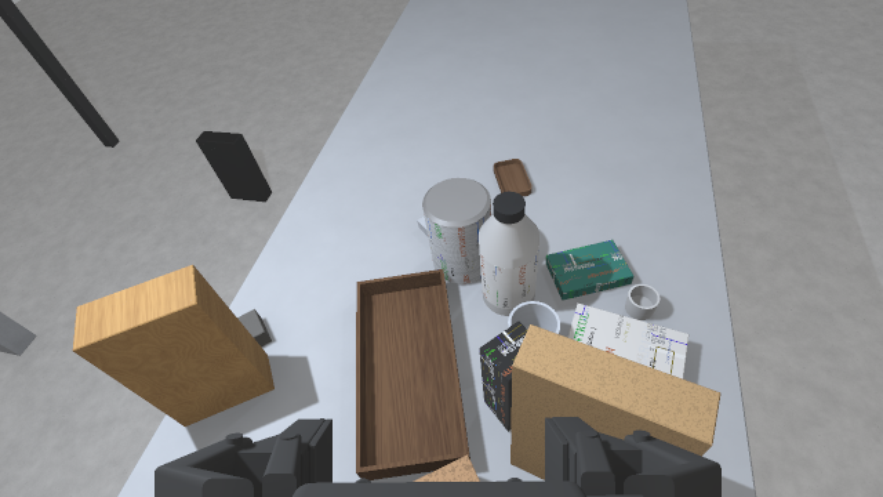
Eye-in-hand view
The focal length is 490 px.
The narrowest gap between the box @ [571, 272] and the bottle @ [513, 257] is 2.5 centimetres.
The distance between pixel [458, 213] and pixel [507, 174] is 21.2 centimetres.
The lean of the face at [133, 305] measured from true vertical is 90 degrees.
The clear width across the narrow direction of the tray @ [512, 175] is 3.8 centimetres.
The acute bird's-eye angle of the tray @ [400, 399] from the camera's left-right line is 84 degrees.
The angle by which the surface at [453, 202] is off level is 0 degrees.
